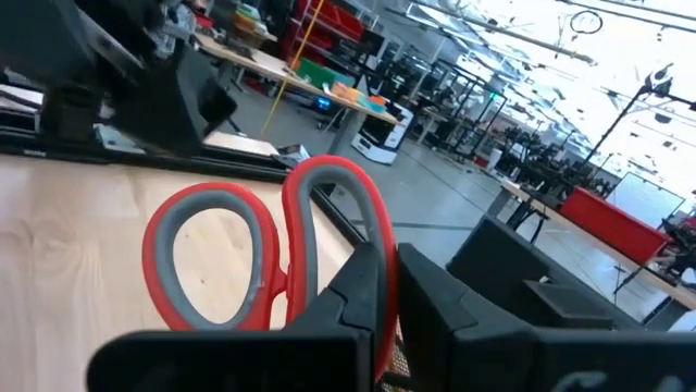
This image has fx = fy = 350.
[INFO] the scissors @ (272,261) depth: 0.10 metres.
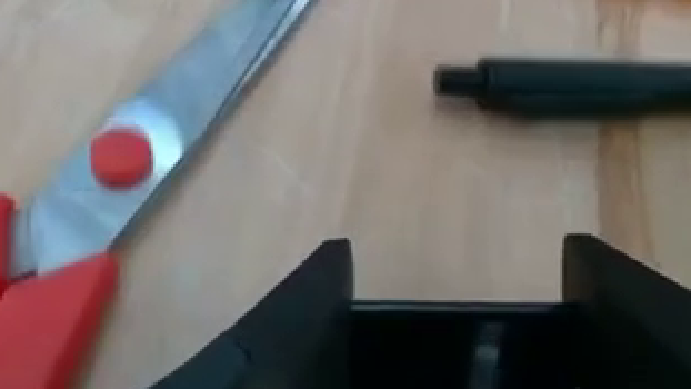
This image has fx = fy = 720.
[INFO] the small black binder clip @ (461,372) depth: 0.10 metres.
